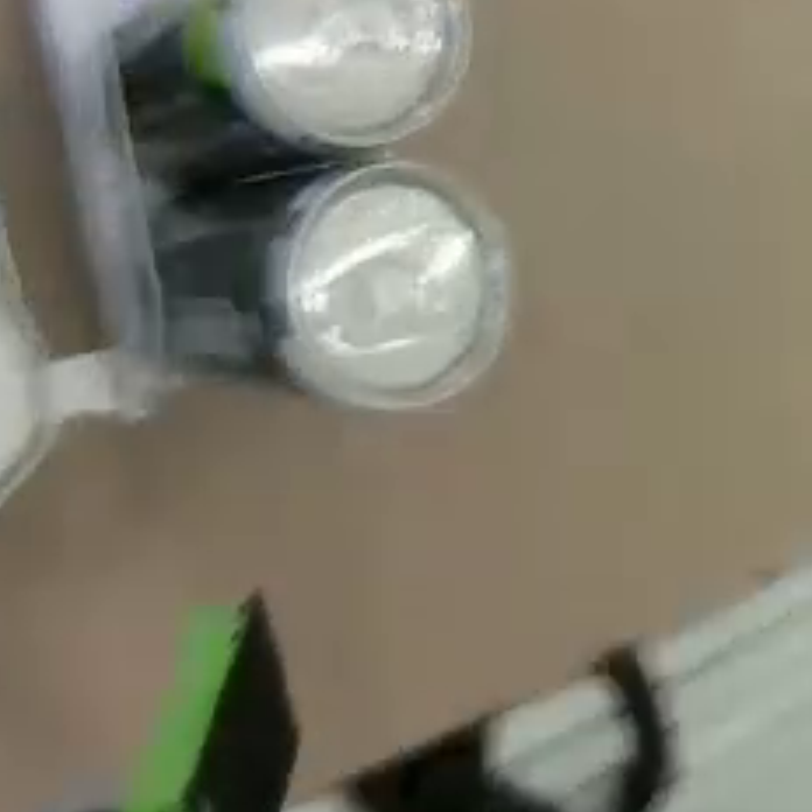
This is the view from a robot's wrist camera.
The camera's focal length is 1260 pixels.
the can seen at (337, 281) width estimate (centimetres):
4.9
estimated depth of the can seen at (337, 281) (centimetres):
26.5
